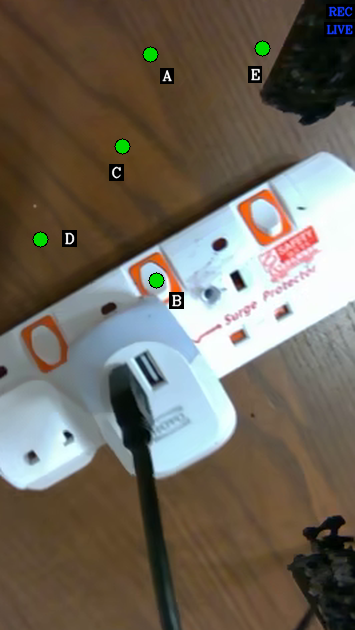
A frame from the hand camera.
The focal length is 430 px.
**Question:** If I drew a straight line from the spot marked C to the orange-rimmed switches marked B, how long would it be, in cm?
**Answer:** approx. 6.7 centimeters

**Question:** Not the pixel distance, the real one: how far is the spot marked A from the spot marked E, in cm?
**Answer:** approx. 5.1 centimeters

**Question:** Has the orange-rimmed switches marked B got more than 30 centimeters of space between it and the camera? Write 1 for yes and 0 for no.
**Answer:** 0

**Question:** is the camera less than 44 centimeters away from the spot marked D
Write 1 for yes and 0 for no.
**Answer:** 1

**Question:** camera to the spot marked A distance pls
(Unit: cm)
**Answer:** approx. 20.3 centimeters

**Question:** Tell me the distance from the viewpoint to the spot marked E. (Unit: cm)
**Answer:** approx. 20.7 centimeters

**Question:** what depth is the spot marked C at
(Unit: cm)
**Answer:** approx. 20.5 centimeters

